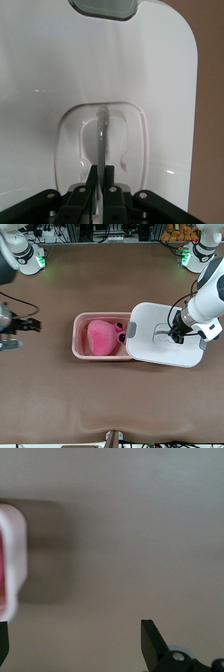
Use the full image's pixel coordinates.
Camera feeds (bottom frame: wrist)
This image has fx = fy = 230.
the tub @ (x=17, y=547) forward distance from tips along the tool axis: 0.244 meters
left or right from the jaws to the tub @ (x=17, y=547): left
